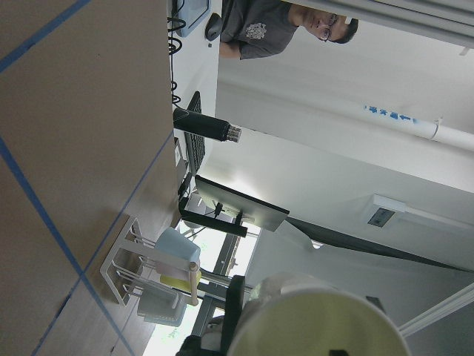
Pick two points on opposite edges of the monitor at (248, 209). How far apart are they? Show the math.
True size ≈ 31.2 cm
Opposite edges: (197, 189), (281, 222)
Size in the image = √((281 − 197)² + (222 − 189)²) = 90 px
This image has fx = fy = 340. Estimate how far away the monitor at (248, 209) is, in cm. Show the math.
Depth = focal length × true size / size in the image = 340 × 31.2 / 90 = 117.9 cm
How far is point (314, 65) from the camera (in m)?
2.708
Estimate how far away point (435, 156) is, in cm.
246.2
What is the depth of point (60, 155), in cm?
44.4
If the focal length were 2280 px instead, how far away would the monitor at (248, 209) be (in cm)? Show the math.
Depth = focal length × true size / size in the image = 2280 × 31.2 / 90 = 790.4 cm
